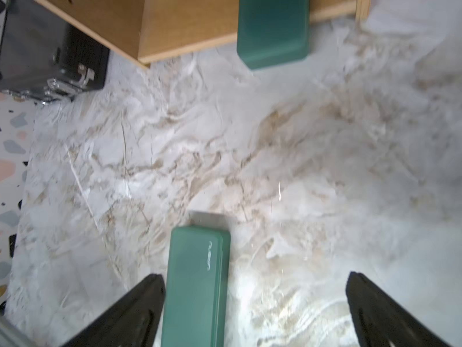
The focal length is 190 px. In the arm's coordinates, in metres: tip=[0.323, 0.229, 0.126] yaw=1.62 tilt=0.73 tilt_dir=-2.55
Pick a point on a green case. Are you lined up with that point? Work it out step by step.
Green case: pixel (273, 22)
Spot straight below the gripper: (304, 242)
Offset right in the picture ≈ -0.015 m
Offset up in the picture ≈ 0.199 m
Picture right, in the arm's axes = (cos(yaw), sin(yaw)) = (cos(1.62), sin(1.62)) = (-0.049, 0.999)
Picture up, in the arm's axes = (-sin(yaw), cos(yaw)) = (-0.999, -0.049)
Move = offset right × picture right + offset up × picture up = -0.015 × (-0.049, 0.999) + 0.199 × (-0.999, -0.049) = (-0.198, -0.025) m
New position = tip + move = (0.323, 0.229) + (-0.198, -0.025) = (0.125, 0.204) m
Length of the move = √((-0.198)² + (-0.025)²) = 0.200 m
Lined up (within 0.02 m)? 0.200 ≥ 0.02, so no
